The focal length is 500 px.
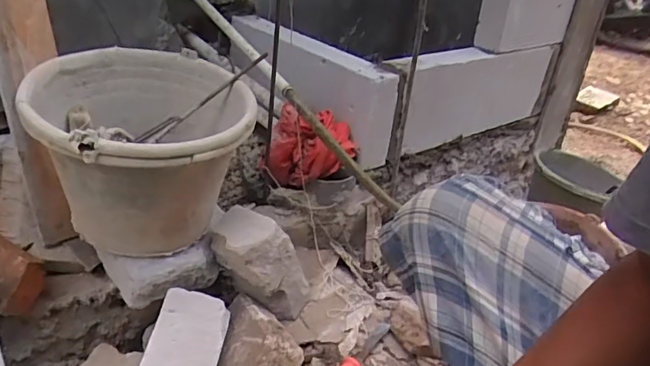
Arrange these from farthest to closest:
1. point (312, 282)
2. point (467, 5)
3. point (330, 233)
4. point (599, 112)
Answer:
point (599, 112) > point (467, 5) > point (330, 233) > point (312, 282)

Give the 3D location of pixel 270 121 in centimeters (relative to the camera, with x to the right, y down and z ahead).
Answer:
(-11.5, -13.0, 107.3)

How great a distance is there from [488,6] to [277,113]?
0.53 m

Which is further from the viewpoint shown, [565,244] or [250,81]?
[250,81]

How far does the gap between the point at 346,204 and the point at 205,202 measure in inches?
15.87

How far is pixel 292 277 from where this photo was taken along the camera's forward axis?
2.675ft

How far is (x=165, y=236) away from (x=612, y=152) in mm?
2052

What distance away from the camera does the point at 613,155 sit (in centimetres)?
213.2

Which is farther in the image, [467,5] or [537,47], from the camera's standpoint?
[467,5]

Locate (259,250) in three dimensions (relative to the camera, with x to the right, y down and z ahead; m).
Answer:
(-0.096, 0.099, 0.742)

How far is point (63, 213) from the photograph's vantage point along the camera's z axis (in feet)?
2.60

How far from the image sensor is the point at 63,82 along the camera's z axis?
705 mm

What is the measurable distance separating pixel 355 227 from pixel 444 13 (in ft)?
2.67

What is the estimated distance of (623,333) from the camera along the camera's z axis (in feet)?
1.38

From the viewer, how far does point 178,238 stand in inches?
28.09

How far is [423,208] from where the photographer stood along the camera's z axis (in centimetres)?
53.3

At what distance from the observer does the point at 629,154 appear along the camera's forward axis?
212.8cm

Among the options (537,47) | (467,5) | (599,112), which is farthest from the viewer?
(599,112)

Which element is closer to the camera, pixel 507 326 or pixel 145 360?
pixel 507 326

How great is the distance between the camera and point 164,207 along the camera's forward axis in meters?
0.66

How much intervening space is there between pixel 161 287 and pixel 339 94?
0.49 metres

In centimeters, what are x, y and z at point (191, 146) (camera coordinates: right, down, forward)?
(-15.7, -4.3, 59.4)

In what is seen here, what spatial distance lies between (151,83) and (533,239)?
596mm
